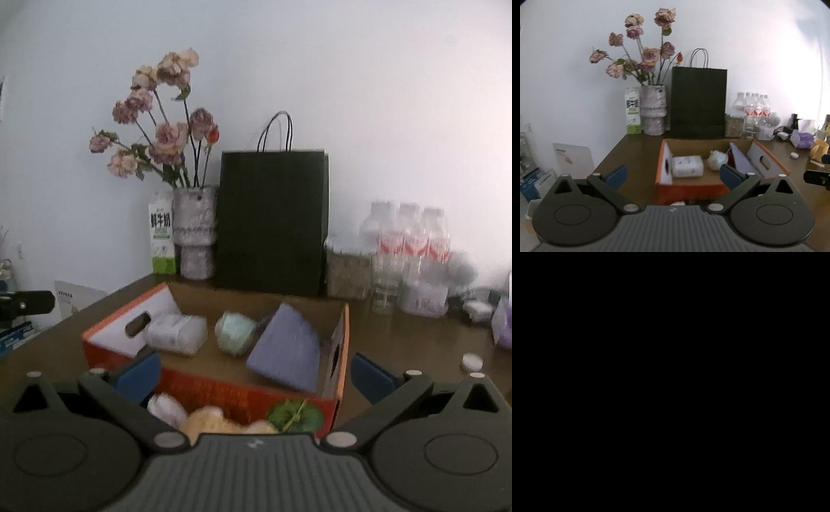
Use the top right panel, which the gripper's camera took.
1. Farther one, the white pack at (x=688, y=166) or the table at (x=636, y=155)?
The table.
2. is the camera less than 21 centimetres away from the pale wad at (x=717, y=160)
Answer yes or no.
No.
3. Which sits further from the lens, the orange box at (x=690, y=191) or the purple cloth at (x=739, y=157)?
The purple cloth.
4. Give the depth of the spot at pixel (x=773, y=146) relative to the camera. Measure in centimeters.
57 centimetres.
5. If I'm looking through this camera, how far away is the spot at pixel (x=780, y=211) (centimeters)?
4 centimetres.
6. Need the closer of the spot at pixel (x=592, y=74) and the spot at pixel (x=572, y=197) to the camera.
The spot at pixel (x=572, y=197).
